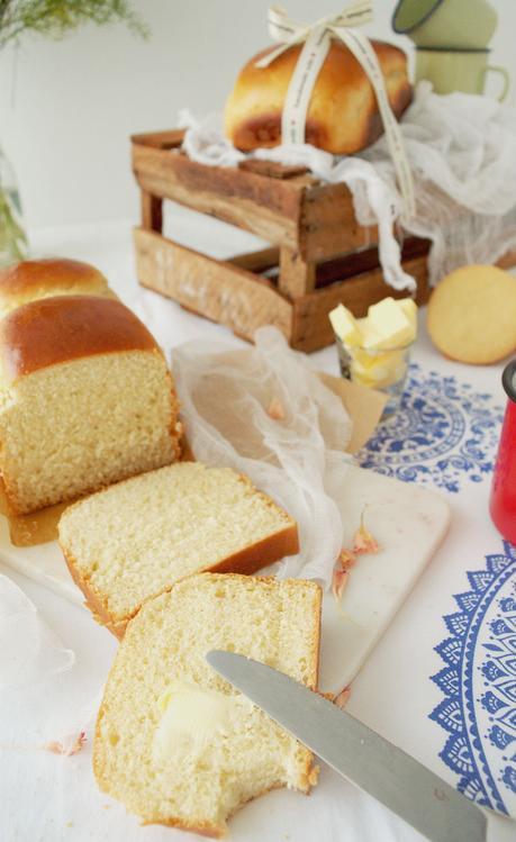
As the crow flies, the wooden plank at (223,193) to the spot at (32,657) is 528 millimeters.
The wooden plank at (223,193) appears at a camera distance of 1150 millimeters.
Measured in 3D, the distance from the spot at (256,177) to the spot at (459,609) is 464 millimeters.
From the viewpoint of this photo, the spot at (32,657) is 807 millimeters away.
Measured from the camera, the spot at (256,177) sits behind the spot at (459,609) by 246 millimeters.
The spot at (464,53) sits 1211 millimeters from the camera.
